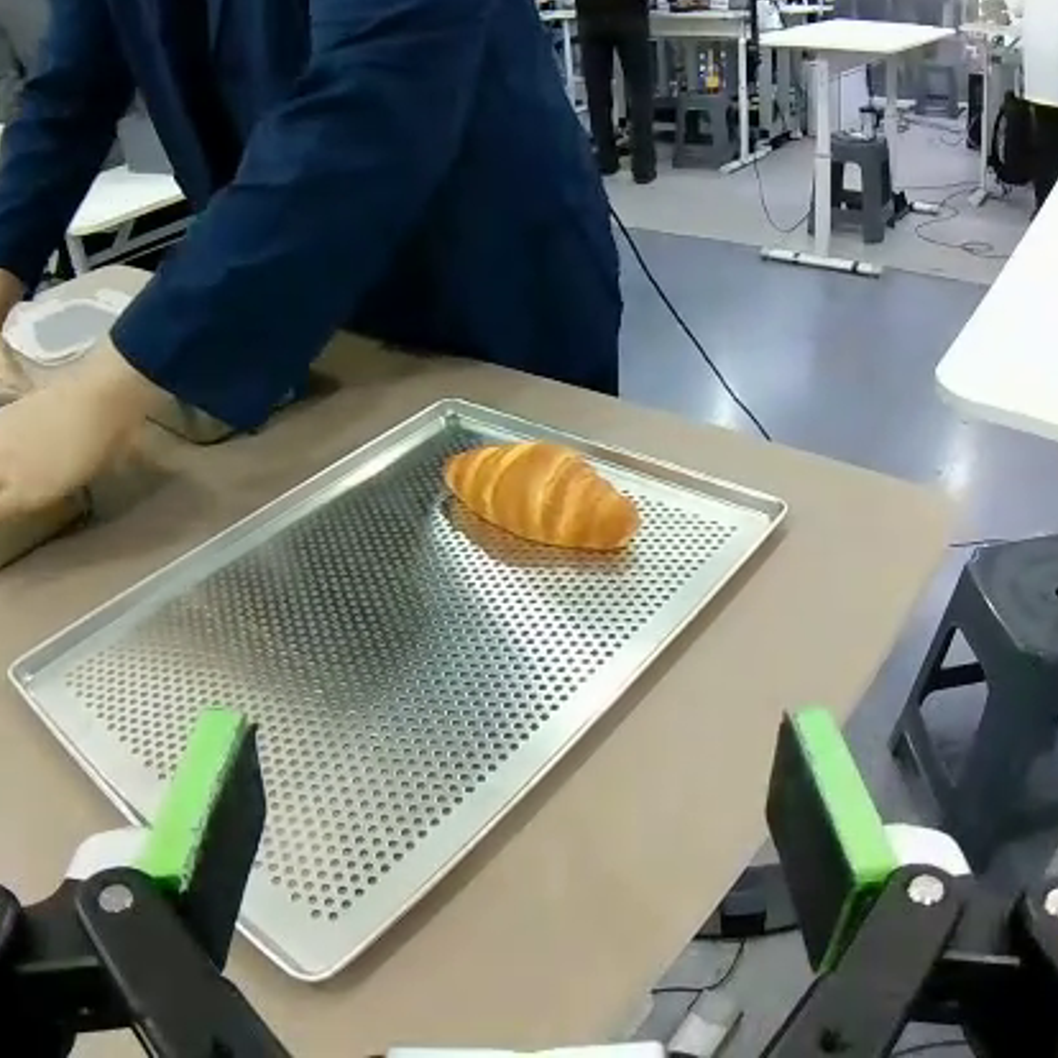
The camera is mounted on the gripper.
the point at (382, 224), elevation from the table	18.8 cm.
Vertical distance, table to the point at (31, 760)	0.0 cm.
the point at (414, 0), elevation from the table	32.7 cm.
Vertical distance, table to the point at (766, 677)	0.0 cm.
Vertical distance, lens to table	35.5 cm.
